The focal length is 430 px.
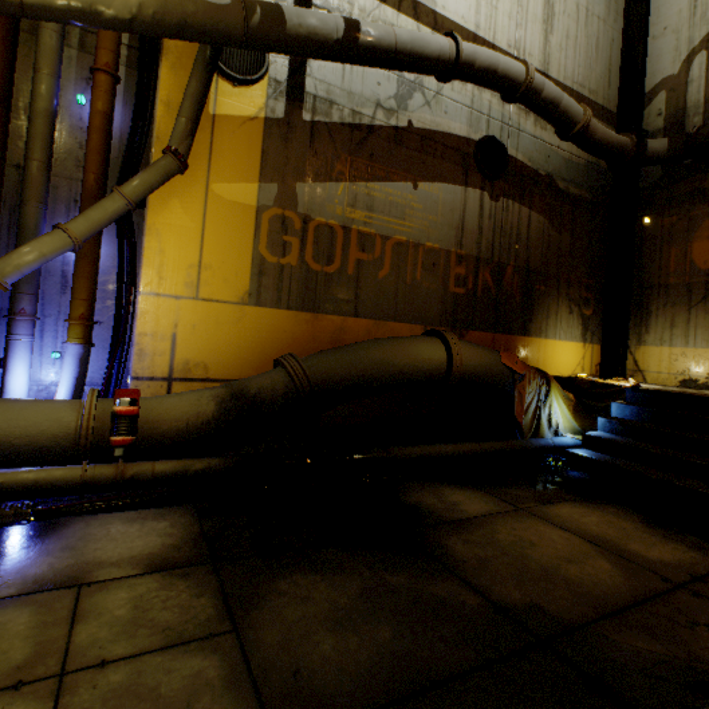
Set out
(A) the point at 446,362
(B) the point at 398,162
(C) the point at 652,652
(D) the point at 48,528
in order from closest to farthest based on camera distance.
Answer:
(C) the point at 652,652 → (D) the point at 48,528 → (A) the point at 446,362 → (B) the point at 398,162

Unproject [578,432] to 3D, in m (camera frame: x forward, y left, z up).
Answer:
(7.22, -3.87, -1.31)

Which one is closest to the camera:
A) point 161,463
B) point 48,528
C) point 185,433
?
point 48,528

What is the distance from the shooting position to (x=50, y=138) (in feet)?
16.4

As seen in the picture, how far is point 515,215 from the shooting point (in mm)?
8163

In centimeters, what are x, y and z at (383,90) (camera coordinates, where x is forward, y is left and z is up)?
(672, -49, 430)

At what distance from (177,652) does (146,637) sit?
21 centimetres

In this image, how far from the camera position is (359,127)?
6.58 m

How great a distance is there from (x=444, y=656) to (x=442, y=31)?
28.8 ft

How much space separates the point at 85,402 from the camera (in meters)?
4.24

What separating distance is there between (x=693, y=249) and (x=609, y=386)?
3.49 meters

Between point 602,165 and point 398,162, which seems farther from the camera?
point 602,165

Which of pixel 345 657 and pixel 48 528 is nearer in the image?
pixel 345 657

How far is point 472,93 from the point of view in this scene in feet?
24.6

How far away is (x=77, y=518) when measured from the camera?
365 centimetres

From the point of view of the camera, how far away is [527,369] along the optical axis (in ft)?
23.0

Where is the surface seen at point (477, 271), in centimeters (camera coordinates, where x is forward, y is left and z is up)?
(782, -233, 158)

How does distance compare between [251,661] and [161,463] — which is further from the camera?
[161,463]

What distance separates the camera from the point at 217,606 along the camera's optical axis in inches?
103

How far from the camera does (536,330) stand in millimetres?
8618

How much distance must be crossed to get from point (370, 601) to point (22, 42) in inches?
275

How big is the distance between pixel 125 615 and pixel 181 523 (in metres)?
1.17

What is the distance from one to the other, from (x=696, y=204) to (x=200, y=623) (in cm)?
1057
